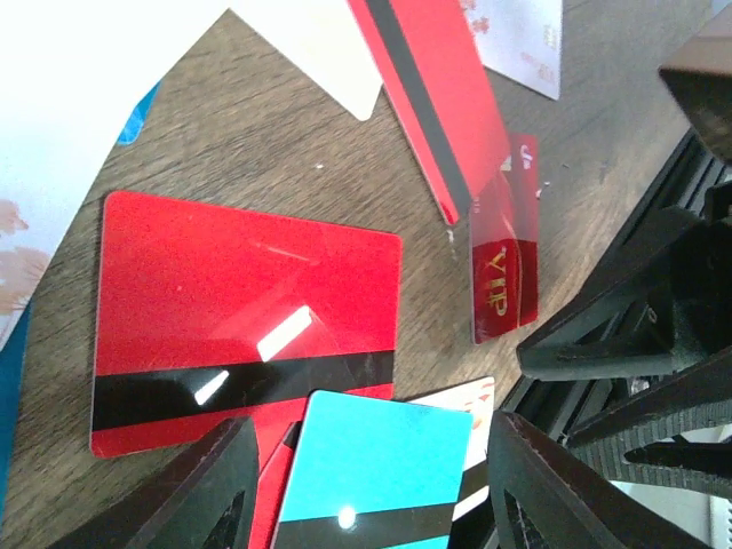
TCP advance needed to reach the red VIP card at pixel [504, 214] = 11.2 cm.
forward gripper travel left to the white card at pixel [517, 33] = 14.3 cm.
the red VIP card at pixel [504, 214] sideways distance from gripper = Right: 5.6 cm.
